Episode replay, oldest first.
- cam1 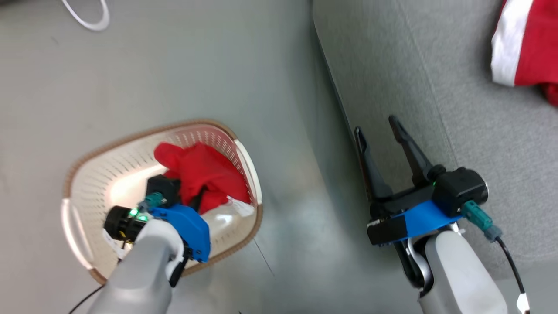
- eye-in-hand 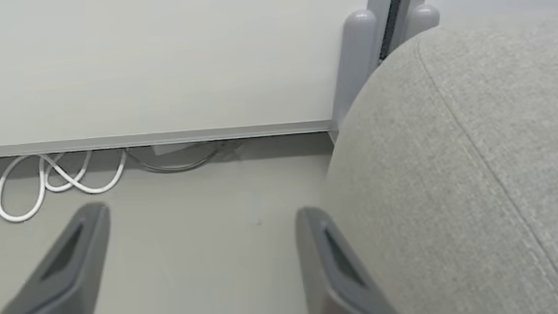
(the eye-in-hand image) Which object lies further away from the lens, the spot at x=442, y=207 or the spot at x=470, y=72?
the spot at x=470, y=72
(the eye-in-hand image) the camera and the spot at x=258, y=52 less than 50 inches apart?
yes
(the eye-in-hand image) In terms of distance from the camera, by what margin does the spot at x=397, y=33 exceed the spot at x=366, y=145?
12.5 inches
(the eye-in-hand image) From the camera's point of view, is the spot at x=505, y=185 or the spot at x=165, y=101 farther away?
the spot at x=165, y=101
